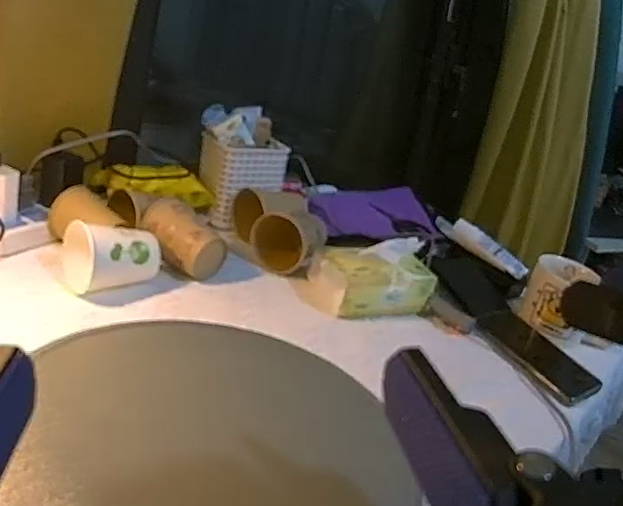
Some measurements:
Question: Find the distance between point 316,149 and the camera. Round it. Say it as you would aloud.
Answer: one hundred twenty-one centimetres

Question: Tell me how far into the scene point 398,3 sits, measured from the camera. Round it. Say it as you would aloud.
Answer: one hundred twenty-seven centimetres

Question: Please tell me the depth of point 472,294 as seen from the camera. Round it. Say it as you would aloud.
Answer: sixty-five centimetres

